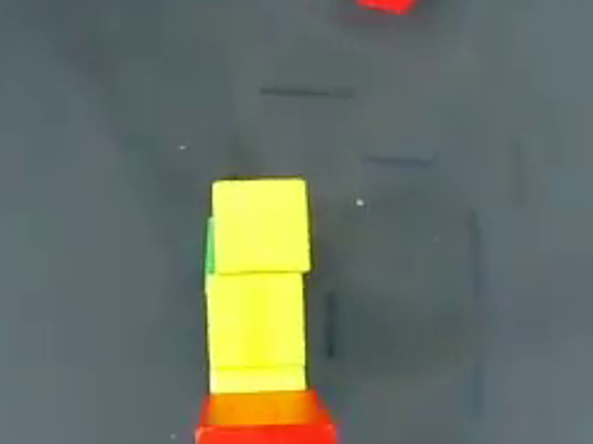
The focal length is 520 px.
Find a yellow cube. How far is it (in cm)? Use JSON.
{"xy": [259, 213], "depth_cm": 16.6}
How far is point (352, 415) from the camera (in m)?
0.255
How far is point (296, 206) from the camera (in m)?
0.168
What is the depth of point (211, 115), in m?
0.257
